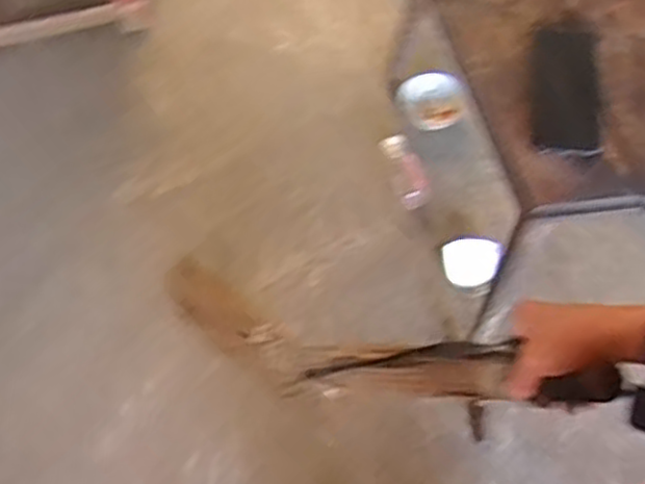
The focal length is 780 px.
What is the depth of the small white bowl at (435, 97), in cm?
160.9
